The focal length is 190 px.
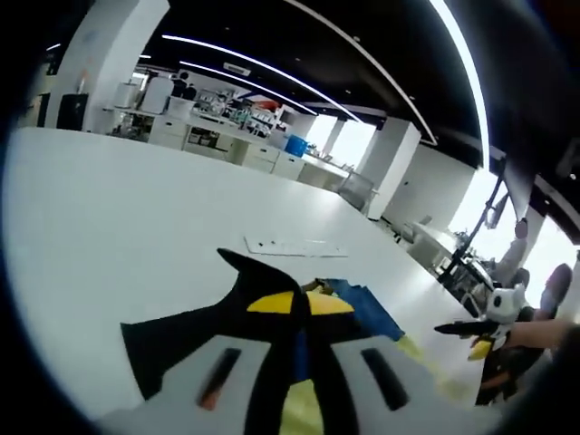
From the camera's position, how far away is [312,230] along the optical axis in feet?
1.840

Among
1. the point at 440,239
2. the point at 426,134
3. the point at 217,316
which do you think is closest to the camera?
the point at 217,316

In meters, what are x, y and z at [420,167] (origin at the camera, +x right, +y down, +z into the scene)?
(3.396, -1.227, 4.394)

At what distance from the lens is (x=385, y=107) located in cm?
393.3

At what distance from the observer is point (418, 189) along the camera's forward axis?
437.9 centimetres

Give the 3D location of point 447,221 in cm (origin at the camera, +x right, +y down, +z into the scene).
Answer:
(367.3, 25.0, 364.6)

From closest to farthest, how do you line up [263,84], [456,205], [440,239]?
[440,239] < [456,205] < [263,84]

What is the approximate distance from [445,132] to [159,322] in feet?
16.795

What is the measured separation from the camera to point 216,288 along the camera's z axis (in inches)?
9.34

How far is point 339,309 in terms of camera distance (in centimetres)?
9.1

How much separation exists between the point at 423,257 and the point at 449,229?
89.71 inches

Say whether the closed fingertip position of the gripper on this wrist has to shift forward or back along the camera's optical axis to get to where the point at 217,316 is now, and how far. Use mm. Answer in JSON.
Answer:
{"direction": "forward", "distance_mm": 65}

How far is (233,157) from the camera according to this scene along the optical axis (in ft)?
8.689

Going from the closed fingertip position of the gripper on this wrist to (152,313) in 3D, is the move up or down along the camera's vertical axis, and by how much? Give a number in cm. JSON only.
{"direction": "down", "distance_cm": 6.8}

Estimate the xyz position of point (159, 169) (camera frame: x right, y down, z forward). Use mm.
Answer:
(-432, -131, 463)

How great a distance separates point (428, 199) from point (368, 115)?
10.073ft

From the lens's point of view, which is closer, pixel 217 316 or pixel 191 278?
pixel 217 316

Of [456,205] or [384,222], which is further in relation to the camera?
[384,222]

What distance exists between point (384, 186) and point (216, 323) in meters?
4.665

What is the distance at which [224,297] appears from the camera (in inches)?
9.04

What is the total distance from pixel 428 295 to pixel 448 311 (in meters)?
0.105

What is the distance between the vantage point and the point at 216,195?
49.4cm

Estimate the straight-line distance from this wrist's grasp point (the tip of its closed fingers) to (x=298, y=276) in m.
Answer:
0.234

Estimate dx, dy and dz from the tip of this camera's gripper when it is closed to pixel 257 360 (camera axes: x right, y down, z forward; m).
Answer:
(-0.012, 0.002, -0.073)

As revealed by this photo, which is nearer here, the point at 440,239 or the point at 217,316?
the point at 217,316

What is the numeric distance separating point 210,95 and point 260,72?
1729mm

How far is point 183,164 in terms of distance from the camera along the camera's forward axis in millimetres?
580
